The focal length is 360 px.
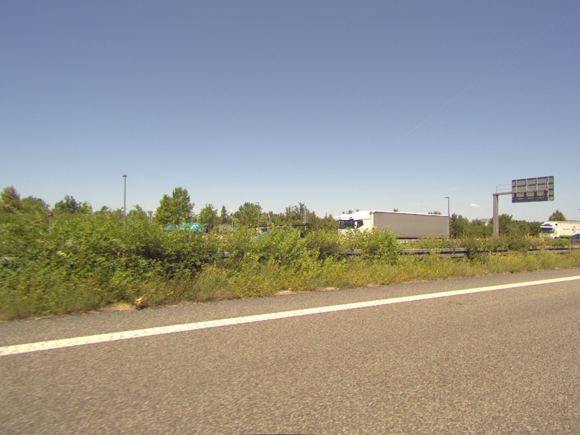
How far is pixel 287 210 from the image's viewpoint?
62526mm

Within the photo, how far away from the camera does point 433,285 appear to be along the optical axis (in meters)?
8.65

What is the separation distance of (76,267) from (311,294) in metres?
4.44

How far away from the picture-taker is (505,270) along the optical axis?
1169 centimetres

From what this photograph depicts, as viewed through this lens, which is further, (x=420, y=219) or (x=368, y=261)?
(x=420, y=219)

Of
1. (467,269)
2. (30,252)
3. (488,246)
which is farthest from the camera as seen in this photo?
(488,246)

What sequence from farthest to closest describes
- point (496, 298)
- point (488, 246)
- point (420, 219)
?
point (420, 219), point (488, 246), point (496, 298)

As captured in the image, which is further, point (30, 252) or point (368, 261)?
point (368, 261)

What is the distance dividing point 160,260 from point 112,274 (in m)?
0.90

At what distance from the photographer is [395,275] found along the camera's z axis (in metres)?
9.23

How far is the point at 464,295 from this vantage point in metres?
7.47

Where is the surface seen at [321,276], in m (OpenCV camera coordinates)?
(0.71, 1.30, 8.13)

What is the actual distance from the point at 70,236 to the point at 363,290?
6.03 metres

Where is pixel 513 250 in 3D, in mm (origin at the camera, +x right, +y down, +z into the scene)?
(8424, 1210, 13621)

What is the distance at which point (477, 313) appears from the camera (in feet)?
19.7

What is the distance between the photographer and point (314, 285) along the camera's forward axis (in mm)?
8008

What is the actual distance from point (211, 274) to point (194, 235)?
0.90m

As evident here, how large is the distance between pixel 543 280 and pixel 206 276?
9.03 metres

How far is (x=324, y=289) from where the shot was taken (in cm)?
777

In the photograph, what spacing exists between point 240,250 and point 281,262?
101cm

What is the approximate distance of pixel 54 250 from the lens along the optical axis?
638 centimetres

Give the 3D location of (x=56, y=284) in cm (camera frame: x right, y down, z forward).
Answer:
(-358, 99, 541)

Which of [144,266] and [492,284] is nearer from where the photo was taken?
[144,266]
